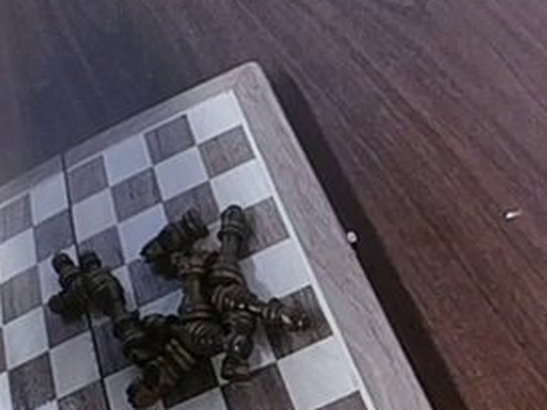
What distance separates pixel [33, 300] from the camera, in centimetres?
38.0 centimetres
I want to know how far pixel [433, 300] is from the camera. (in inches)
13.2 inches
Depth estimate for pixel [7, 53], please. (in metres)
0.593 metres
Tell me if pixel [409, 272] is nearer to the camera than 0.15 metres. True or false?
false
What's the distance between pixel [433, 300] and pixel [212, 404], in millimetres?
121 millimetres
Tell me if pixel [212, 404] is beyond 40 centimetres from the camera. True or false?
false
